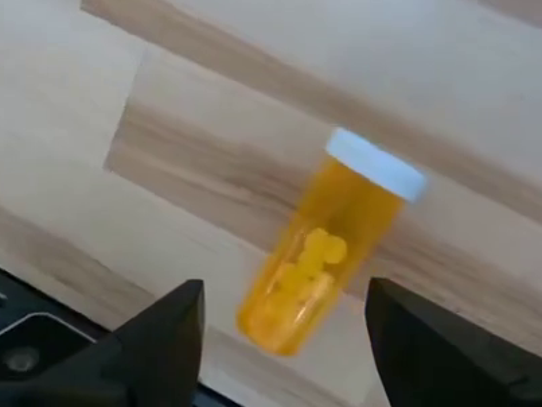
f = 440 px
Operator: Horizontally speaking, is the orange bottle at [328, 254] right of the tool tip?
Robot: yes
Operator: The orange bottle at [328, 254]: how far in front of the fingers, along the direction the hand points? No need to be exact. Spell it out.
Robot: one centimetre
